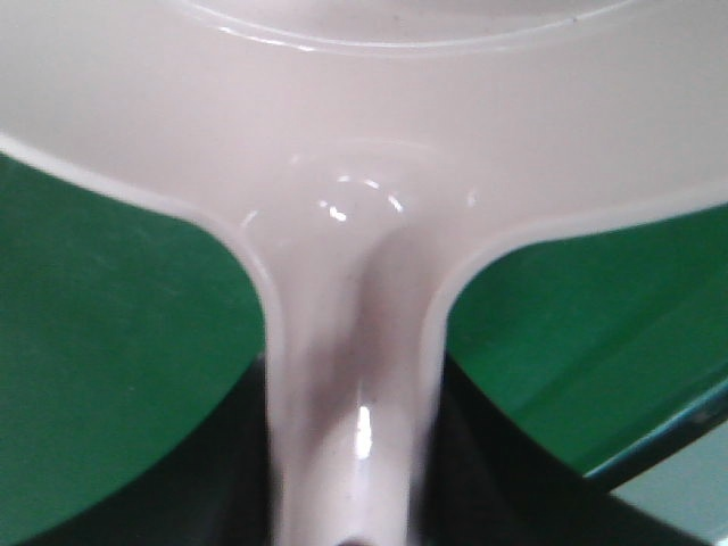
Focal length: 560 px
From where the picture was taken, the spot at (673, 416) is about 18.6 centimetres away.
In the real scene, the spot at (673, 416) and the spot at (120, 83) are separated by 19.1 centimetres, point to point.
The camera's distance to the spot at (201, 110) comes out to 12.5 centimetres.
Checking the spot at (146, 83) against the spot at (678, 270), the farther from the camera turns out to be the spot at (678, 270).
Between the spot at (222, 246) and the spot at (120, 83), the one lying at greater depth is the spot at (222, 246).
